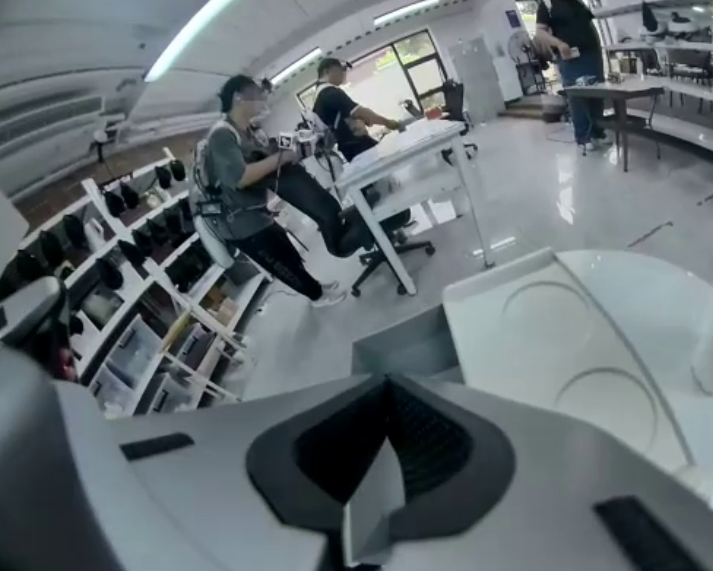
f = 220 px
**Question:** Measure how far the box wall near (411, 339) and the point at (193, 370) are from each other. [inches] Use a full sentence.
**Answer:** The actual distance between the box wall near (411, 339) and the point at (193, 370) is close to 63.3 in.

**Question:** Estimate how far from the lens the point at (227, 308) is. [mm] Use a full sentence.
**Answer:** Measured from the camera, the point at (227, 308) is 2098 mm away.

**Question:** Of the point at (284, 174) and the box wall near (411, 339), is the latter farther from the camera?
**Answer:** no

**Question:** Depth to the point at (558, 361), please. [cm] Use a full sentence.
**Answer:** Measured from the camera, the point at (558, 361) is 12.8 cm away.

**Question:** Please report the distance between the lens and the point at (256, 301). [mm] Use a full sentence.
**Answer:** The distance between the lens and the point at (256, 301) is 2563 mm.

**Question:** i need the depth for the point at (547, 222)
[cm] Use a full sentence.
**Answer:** Relative to the camera, the point at (547, 222) sits at a depth of 106.0 cm.

